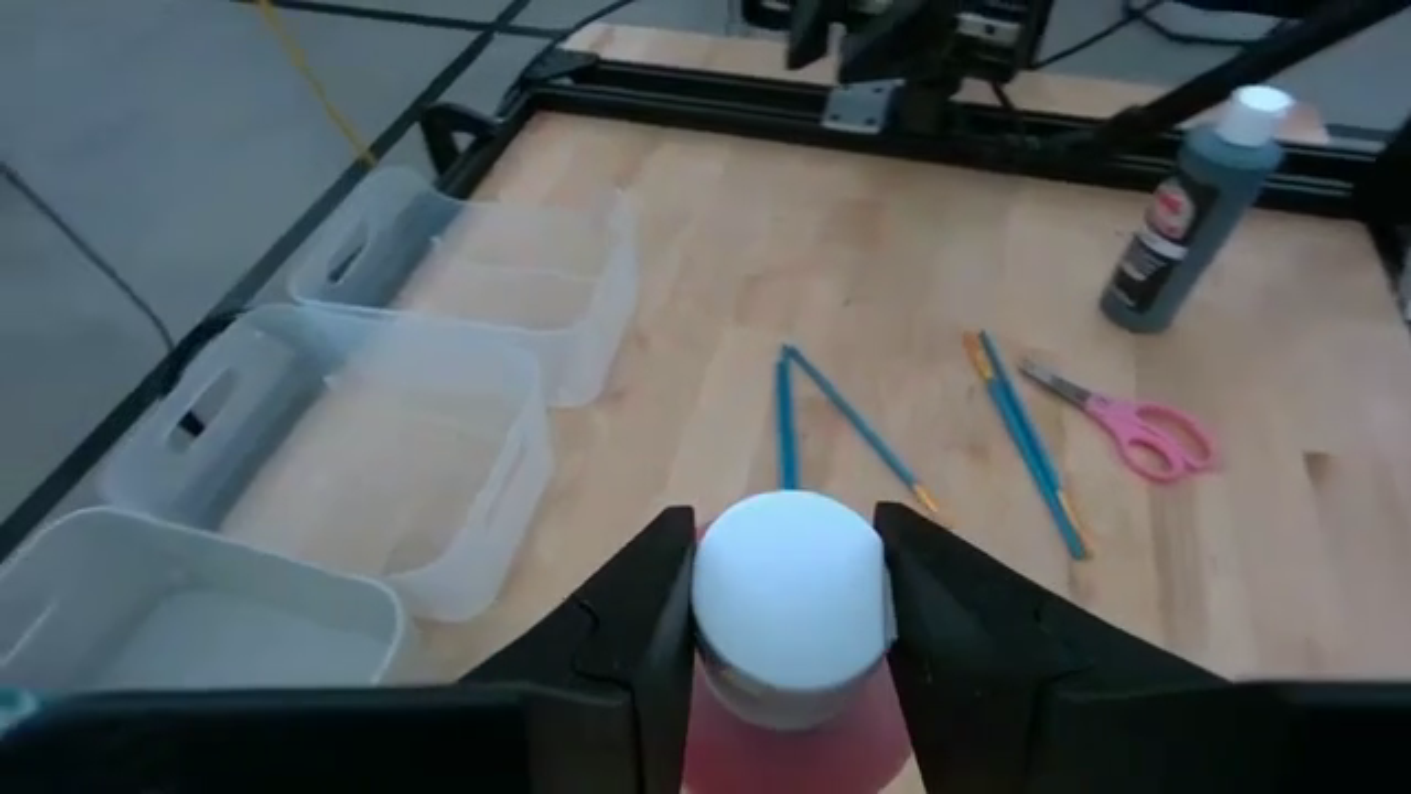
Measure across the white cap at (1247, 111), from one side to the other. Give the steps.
Real size ≈ 2.8 cm
Edges: (1231, 102), (1276, 129)
Size in the image = √((1276 − 1231)² + (129 − 102)²) = 52 px
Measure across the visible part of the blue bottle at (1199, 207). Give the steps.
Real size ≈ 4.9 cm
Edges: (1164, 183), (1231, 229)
Size in the image = √((1231 − 1164)² + (229 − 183)²) = 81 px
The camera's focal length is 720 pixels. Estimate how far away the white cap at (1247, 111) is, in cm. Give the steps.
Distance = focal length × real size / size in the image = 720 × 2.8 / 52 = 38.8 cm
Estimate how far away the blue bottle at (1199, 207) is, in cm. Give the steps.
Distance = focal length × real size / size in the image = 720 × 4.9 / 81 = 43.6 cm
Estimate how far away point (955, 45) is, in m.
0.417
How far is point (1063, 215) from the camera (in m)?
0.584
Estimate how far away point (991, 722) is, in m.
0.067
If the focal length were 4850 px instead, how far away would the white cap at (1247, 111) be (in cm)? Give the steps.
Distance = focal length × real size / size in the image = 4850 × 2.8 / 52 = 261.2 cm
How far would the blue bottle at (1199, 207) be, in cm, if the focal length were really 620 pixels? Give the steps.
Distance = focal length × real size / size in the image = 620 × 4.9 / 81 = 37.5 cm
